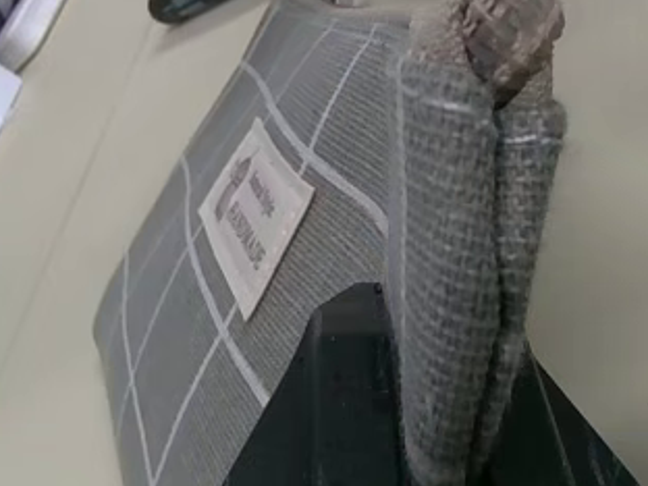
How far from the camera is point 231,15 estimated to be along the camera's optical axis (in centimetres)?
34.9

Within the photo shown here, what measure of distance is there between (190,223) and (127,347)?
0.123 ft

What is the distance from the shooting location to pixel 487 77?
0.203 ft

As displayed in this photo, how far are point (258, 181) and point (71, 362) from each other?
13.6 cm

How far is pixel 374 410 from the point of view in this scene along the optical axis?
0.067m

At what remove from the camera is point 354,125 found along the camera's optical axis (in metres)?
0.145

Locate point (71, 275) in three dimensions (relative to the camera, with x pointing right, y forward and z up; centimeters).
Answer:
(-10.2, 32.9, -1.3)

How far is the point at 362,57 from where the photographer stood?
0.510 feet

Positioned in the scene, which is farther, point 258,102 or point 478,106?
point 258,102

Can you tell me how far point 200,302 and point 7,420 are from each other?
0.515 feet

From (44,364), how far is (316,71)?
0.179 m

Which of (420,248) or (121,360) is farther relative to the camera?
(121,360)

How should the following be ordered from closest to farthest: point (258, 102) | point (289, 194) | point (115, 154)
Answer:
point (289, 194) < point (258, 102) < point (115, 154)

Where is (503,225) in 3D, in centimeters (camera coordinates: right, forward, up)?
(1.3, 6.1, 0.1)

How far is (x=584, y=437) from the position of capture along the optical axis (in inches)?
2.65

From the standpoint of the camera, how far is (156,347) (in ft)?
0.644

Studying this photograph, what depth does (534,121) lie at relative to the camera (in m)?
0.061

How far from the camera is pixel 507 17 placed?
64 millimetres

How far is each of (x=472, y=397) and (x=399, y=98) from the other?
0.076ft

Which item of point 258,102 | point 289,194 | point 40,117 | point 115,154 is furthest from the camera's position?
point 40,117

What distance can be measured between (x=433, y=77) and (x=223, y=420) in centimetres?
10.6

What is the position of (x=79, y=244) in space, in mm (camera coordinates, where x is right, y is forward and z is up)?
(-102, 340, 0)
